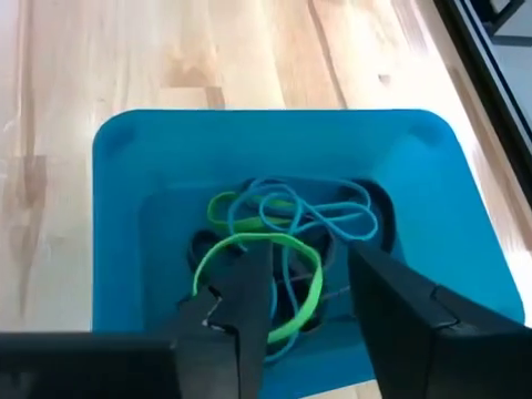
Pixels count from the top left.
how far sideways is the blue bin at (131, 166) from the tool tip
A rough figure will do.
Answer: 9 cm to the left.
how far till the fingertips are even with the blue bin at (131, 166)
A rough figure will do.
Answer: About 8 cm.
